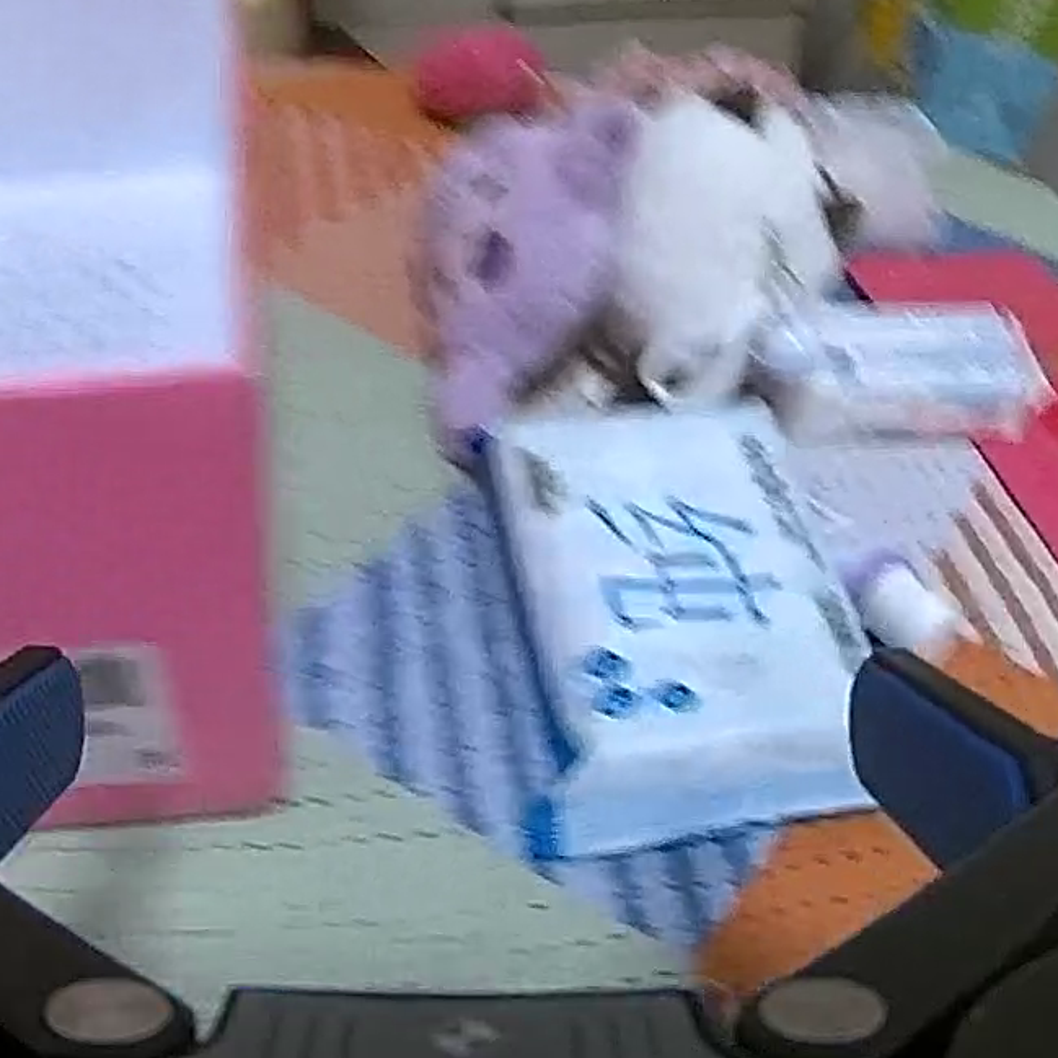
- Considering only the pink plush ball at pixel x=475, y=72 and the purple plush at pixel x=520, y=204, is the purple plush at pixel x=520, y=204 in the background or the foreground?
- The foreground
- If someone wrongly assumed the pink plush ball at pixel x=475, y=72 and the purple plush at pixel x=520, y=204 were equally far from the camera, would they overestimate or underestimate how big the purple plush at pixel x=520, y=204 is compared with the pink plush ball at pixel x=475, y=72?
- Overestimate
